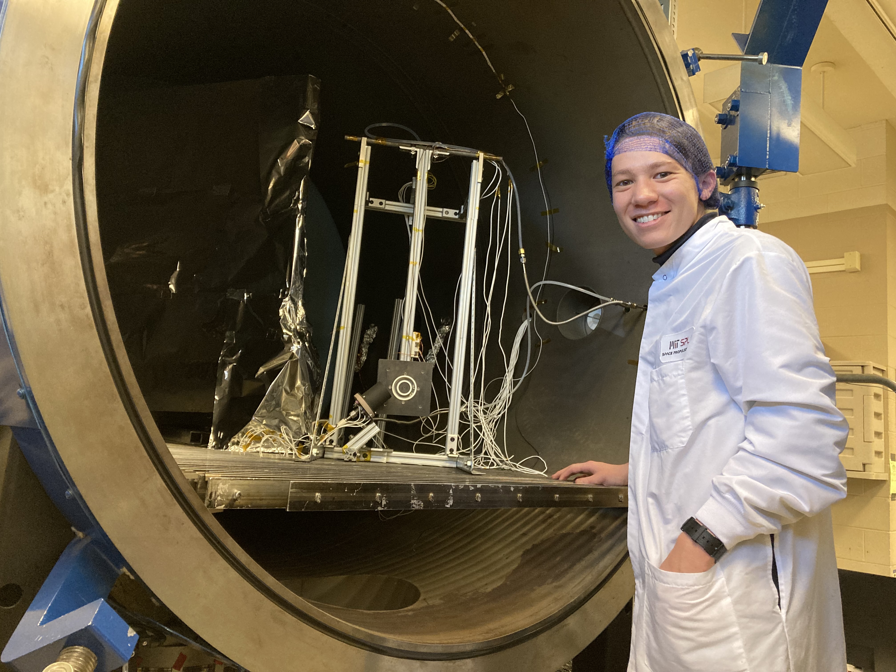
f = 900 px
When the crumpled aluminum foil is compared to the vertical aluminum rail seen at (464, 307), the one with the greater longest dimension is the crumpled aluminum foil.
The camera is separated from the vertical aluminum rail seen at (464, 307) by 195cm.
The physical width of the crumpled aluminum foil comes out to 21cm.
